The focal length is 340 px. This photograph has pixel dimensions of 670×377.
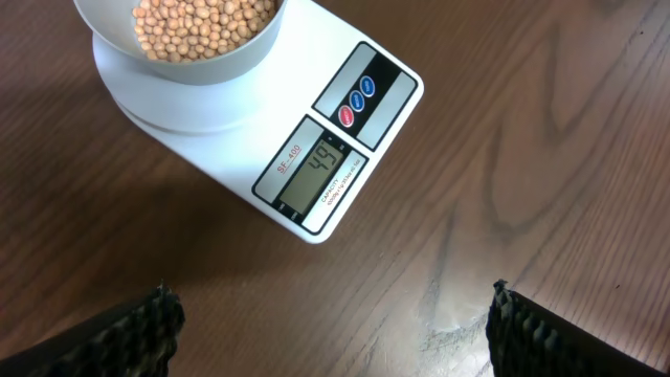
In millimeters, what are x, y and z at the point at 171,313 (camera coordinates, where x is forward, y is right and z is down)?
(96, -48, 36)

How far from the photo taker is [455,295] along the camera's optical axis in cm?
24.5

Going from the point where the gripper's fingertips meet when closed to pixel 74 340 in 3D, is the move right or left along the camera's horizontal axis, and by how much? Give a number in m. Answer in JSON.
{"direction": "left", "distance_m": 0.049}

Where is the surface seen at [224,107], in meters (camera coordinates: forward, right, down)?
(0.219, -0.073, -0.053)

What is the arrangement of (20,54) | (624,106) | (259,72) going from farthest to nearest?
(624,106), (20,54), (259,72)

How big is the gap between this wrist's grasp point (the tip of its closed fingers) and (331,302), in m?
0.148

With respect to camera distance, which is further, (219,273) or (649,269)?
(649,269)

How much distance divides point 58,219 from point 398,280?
0.240m

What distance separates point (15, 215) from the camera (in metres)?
0.230

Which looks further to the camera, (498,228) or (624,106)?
(624,106)

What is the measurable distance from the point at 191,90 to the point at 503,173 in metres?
0.235

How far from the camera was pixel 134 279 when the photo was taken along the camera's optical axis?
22.8 cm

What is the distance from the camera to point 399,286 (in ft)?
0.795

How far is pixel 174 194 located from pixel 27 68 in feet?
0.486

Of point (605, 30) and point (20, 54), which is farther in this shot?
point (605, 30)

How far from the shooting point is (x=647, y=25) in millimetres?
306

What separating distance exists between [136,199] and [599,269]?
1.142 feet

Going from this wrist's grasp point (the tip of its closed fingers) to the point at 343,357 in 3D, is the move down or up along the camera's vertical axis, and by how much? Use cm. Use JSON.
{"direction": "down", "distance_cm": 8.0}

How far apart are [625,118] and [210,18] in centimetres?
33.4

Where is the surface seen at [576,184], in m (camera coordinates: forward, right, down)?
(0.270, 0.191, -0.004)

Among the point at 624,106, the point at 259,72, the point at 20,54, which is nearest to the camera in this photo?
the point at 259,72

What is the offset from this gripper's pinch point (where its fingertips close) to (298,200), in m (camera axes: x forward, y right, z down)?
(0.135, -0.026, -0.026)

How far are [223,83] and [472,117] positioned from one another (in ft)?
0.626

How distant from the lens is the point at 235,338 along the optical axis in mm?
226

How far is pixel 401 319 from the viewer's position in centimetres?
23.8

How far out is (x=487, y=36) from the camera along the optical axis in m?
0.290

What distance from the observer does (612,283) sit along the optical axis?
0.257m
